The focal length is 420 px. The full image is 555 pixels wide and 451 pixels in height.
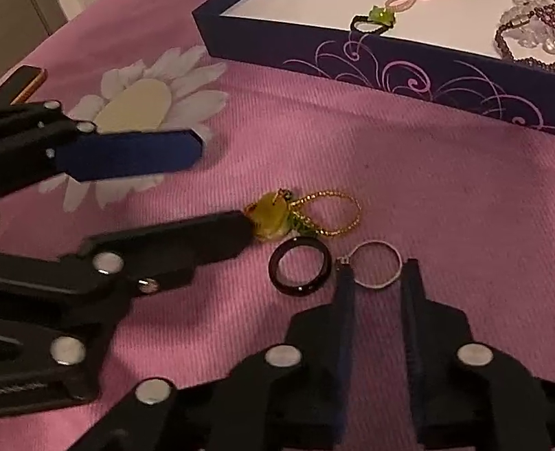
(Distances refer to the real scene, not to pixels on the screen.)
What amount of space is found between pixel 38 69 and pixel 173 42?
16.5 centimetres

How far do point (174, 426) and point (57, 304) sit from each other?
46 mm

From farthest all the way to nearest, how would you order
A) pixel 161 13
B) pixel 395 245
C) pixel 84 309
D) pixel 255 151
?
1. pixel 161 13
2. pixel 255 151
3. pixel 395 245
4. pixel 84 309

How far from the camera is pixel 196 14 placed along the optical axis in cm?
22.6

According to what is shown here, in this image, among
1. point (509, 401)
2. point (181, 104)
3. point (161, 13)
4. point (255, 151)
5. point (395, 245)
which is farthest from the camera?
point (161, 13)

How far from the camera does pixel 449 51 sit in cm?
14.1

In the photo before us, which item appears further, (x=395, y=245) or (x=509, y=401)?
(x=395, y=245)

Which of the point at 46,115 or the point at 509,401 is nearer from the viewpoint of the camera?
the point at 509,401

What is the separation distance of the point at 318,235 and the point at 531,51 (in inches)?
5.34

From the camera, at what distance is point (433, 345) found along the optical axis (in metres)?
0.082

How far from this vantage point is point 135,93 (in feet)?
0.832

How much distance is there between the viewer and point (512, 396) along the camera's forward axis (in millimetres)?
61

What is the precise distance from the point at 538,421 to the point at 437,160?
11.6 cm

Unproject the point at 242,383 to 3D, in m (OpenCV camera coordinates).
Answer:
(-0.008, 0.031, 0.078)

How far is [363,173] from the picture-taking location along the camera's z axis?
0.160m

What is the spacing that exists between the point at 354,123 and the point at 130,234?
0.108 meters

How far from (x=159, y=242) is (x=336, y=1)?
20.7cm

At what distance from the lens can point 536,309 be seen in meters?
0.109

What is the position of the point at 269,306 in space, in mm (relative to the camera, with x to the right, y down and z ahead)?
(-3, 27, 142)

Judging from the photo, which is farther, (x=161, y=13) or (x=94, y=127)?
(x=161, y=13)

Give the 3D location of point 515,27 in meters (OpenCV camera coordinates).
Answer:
(0.111, -0.095, 0.162)

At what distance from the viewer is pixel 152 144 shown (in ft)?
0.532

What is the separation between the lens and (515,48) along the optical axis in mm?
163
